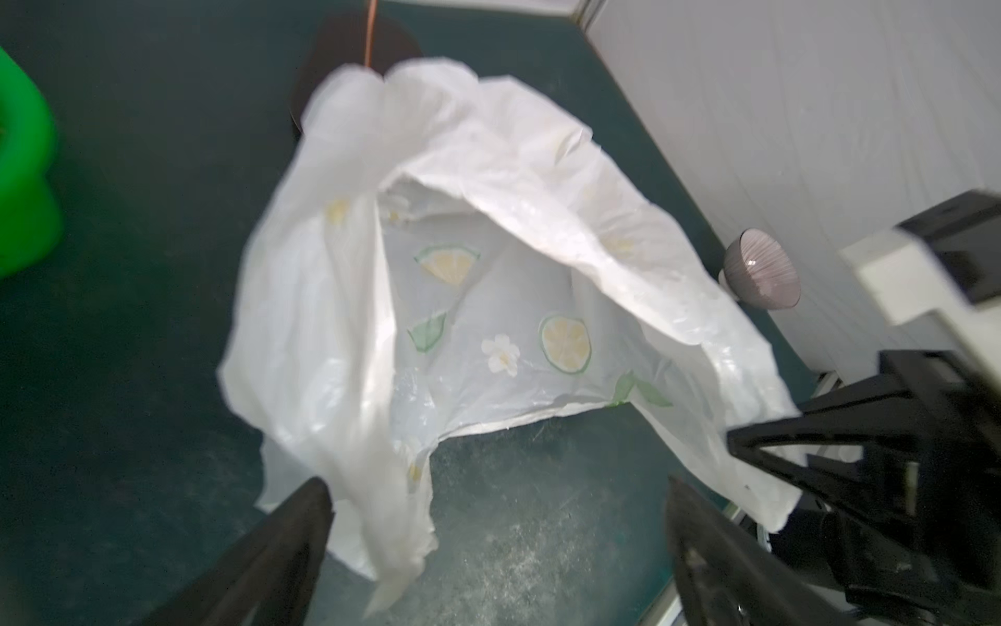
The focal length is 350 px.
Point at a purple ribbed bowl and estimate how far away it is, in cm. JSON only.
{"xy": [761, 266], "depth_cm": 49.8}
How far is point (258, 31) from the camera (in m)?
0.367
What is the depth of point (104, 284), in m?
0.247
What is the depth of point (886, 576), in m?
0.280
